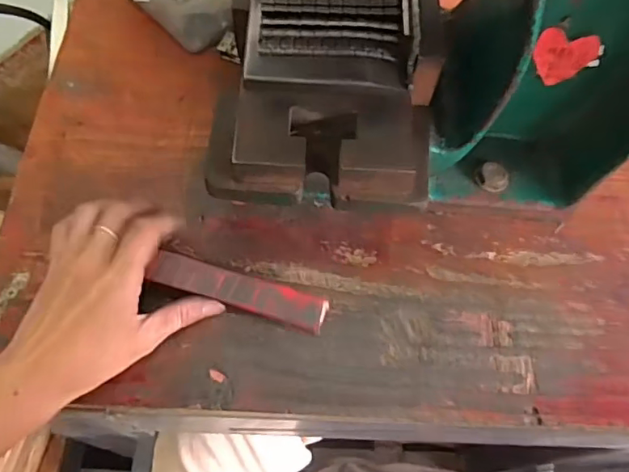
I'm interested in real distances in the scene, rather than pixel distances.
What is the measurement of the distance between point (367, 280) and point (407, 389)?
0.079 meters

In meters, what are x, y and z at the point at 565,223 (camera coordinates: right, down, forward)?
(0.188, -0.009, 0.405)

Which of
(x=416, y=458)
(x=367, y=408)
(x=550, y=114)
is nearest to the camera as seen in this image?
(x=367, y=408)

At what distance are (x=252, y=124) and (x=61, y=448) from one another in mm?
421

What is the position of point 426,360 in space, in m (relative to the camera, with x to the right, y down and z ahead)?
(0.074, 0.082, 0.357)

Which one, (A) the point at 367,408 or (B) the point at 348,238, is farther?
(B) the point at 348,238

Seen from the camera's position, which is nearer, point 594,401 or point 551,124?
point 594,401

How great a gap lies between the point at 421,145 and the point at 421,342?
0.428ft

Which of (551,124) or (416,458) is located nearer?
(551,124)

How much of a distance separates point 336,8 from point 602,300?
27.1cm

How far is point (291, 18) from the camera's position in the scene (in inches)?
12.60

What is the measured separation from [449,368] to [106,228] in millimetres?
235

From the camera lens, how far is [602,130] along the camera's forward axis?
373 millimetres

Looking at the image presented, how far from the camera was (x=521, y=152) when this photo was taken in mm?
403

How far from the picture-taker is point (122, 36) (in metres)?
0.468

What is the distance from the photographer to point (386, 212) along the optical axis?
404mm

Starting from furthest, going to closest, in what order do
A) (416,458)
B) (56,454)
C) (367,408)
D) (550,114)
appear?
(416,458) → (56,454) → (550,114) → (367,408)

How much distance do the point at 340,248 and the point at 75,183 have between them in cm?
20.4

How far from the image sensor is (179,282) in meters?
0.350

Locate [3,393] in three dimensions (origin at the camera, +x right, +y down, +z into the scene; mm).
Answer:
(-168, 85, 293)

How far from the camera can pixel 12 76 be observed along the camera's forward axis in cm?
78.2

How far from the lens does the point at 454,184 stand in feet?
1.291

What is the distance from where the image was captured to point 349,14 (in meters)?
0.323
